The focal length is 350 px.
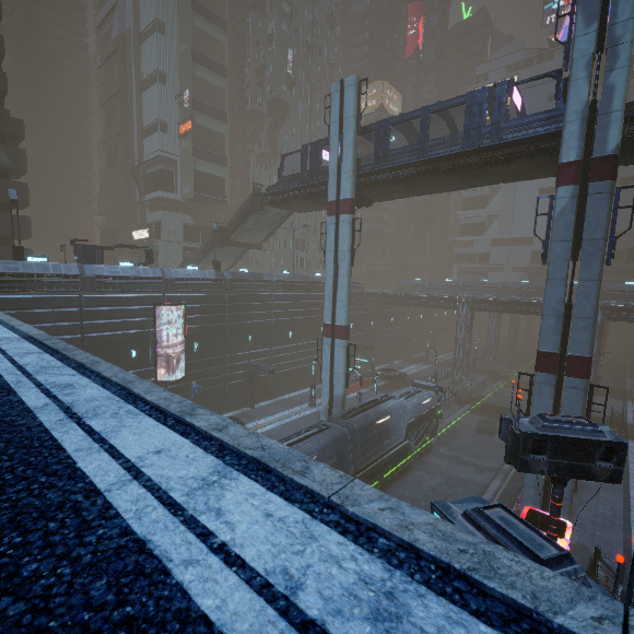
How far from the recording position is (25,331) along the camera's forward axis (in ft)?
23.3

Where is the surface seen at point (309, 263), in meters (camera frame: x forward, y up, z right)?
(64.64, 9.67, -1.39)

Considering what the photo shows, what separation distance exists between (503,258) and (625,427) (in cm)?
5160

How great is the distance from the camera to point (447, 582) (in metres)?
1.47

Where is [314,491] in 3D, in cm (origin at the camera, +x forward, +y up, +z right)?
(201, -102, -2)

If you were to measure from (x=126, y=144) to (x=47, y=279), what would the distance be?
130ft

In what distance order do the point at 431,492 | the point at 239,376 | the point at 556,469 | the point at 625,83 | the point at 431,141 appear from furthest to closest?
the point at 239,376 → the point at 431,492 → the point at 431,141 → the point at 625,83 → the point at 556,469

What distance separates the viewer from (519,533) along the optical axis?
5.37m

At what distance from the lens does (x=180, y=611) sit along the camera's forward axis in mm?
1253

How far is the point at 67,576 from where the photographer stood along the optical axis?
138 cm

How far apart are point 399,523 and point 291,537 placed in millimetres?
551

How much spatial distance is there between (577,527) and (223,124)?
2264 inches

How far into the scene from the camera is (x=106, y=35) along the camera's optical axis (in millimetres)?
56465

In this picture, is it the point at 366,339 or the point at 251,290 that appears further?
the point at 366,339

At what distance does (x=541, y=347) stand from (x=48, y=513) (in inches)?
804

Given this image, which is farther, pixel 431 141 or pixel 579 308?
pixel 431 141

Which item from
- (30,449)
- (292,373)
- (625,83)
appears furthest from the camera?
(292,373)

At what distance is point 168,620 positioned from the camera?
1.22 meters

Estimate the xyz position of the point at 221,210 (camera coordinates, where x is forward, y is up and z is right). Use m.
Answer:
(54.93, 16.63, -15.06)

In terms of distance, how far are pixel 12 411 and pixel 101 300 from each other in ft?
84.3

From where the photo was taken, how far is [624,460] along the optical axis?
9557mm

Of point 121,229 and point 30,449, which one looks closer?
point 30,449

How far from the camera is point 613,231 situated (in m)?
16.1
